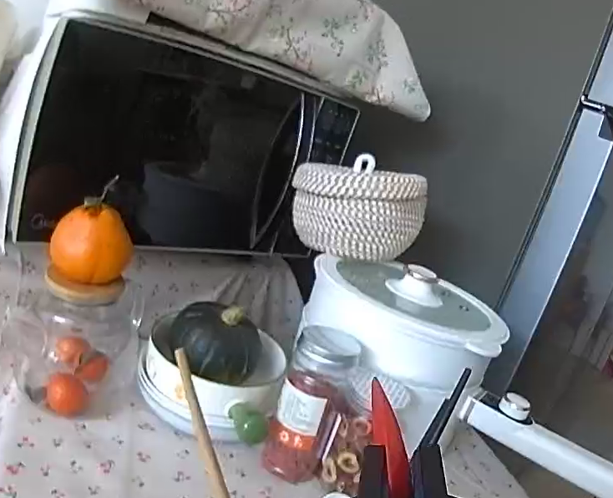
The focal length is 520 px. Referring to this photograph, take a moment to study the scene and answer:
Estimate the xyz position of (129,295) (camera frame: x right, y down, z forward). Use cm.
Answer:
(-18.5, 4.2, 50.8)

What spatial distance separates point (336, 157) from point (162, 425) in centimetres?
46.1

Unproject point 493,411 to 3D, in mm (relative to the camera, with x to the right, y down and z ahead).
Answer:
(201, 175, 508)

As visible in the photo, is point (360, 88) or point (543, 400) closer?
point (360, 88)

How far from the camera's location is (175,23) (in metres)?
0.523

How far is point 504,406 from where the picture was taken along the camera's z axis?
0.509m

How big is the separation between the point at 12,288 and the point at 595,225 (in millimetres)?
840

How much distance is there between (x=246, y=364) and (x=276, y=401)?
5.1 cm

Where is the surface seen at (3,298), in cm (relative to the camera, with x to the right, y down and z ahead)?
(-37.3, 4.4, 54.7)

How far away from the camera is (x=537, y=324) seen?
71.3cm

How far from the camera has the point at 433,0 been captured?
89.6cm

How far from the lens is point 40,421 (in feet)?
1.406

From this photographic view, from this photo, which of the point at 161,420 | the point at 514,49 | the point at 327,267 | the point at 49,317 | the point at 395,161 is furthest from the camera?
the point at 395,161

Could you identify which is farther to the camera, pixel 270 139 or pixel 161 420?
pixel 270 139

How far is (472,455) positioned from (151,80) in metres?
0.606

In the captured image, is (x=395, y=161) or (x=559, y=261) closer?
(x=559, y=261)

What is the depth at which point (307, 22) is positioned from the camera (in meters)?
0.618

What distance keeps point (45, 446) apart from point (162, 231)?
1.015ft

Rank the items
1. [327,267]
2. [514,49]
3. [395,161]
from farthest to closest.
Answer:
[395,161]
[514,49]
[327,267]

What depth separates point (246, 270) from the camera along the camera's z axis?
2.634 ft

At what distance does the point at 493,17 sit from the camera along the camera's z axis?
2.636ft

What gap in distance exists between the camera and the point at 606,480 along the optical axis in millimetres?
431

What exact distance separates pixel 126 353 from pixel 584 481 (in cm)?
51.5
